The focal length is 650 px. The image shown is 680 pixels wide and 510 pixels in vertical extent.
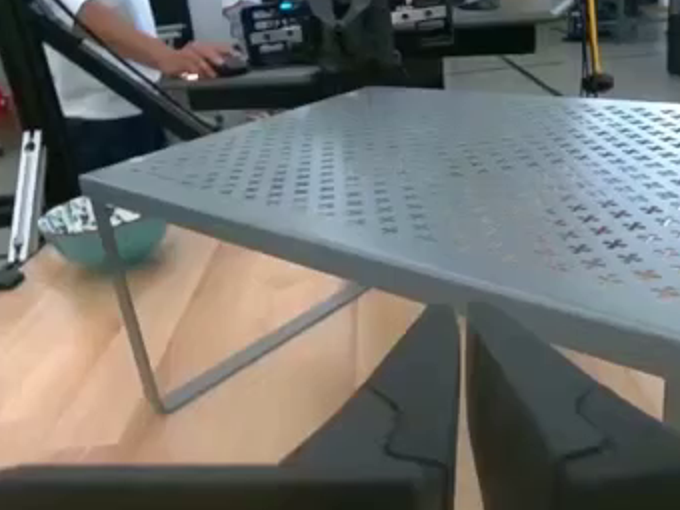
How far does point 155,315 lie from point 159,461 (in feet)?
0.590

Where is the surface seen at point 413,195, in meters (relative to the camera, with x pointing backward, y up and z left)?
(-0.260, 0.024, -0.030)

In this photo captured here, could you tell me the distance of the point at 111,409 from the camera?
1.393 ft

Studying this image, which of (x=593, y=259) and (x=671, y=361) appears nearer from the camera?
(x=671, y=361)

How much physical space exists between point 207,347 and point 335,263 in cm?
27.4

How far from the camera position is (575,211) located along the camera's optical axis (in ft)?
0.733

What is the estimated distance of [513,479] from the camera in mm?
75

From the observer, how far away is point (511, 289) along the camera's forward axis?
0.178 metres

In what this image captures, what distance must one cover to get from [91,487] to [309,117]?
0.397 meters

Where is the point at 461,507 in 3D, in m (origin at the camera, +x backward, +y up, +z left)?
(-0.308, -0.119, -0.058)

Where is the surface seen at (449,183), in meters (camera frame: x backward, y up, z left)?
(-0.267, 0.030, -0.046)

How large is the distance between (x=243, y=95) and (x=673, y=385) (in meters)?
0.481

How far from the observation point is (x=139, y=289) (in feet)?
1.901

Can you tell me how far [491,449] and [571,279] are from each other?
107 mm

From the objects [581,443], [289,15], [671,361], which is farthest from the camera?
[289,15]

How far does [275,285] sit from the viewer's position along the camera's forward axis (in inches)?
21.79

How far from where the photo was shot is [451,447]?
0.203ft

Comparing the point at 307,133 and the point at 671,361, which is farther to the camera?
the point at 307,133

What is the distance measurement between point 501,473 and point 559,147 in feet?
0.817

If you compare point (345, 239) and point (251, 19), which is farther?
point (251, 19)

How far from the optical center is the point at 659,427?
0.064 metres

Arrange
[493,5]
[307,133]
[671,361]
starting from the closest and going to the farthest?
[671,361], [307,133], [493,5]

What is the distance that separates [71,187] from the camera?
76.6cm
